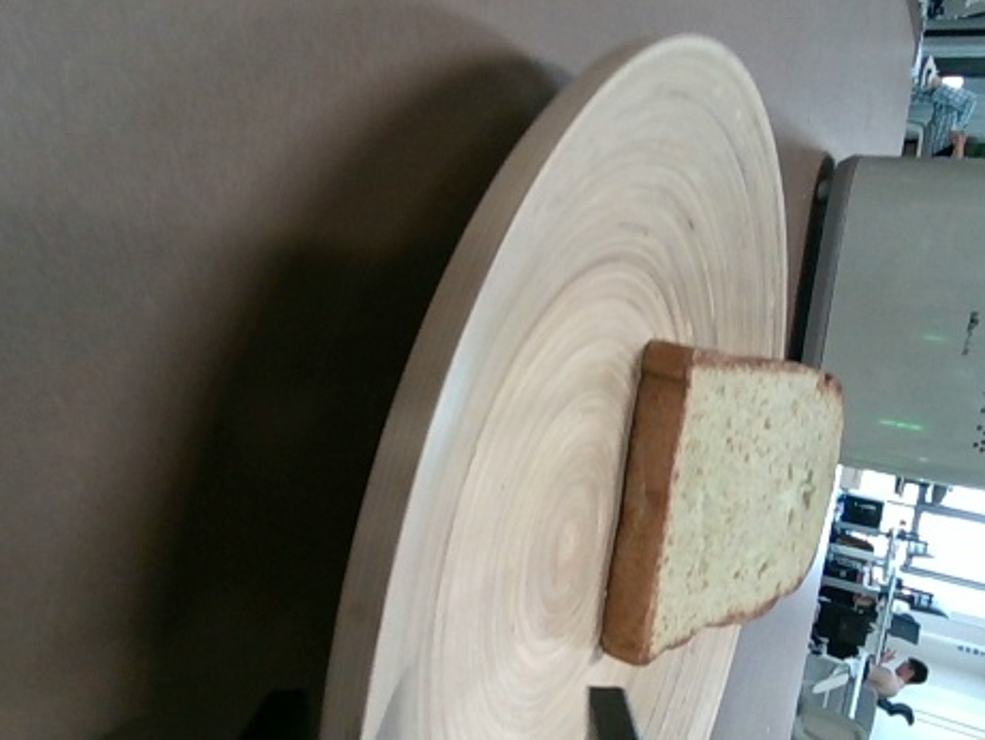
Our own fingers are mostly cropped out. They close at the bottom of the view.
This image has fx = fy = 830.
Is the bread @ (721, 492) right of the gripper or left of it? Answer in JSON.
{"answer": "right"}
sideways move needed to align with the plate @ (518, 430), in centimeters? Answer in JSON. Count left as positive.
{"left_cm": -1.4}
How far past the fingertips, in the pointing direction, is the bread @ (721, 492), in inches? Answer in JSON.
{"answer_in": 5.9}
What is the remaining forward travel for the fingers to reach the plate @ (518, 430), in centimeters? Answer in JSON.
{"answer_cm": 5.8}
